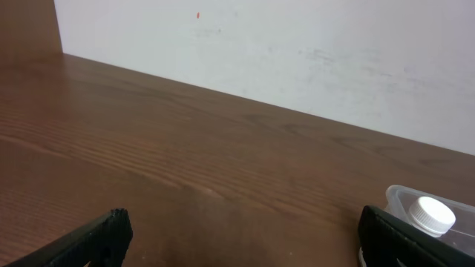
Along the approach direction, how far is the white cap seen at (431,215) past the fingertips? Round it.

~0.08 m

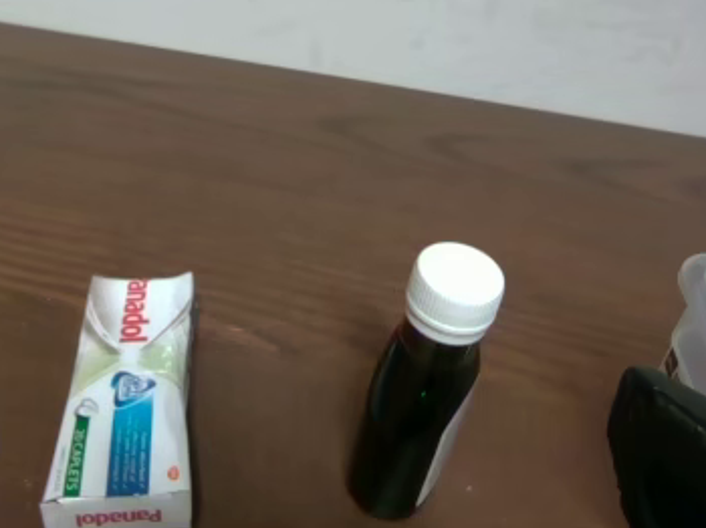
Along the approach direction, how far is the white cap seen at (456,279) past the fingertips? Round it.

~0.11 m

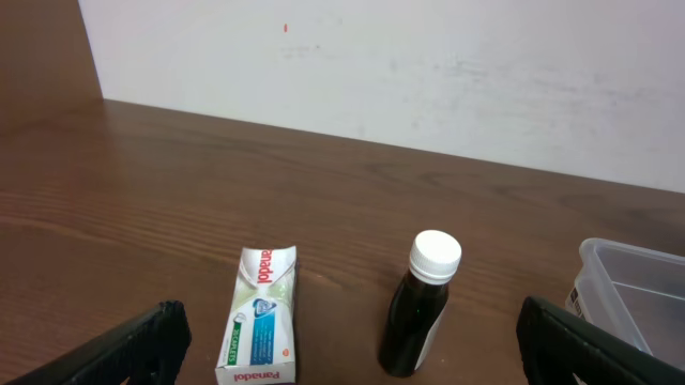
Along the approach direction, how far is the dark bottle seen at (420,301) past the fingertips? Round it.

~0.10 m

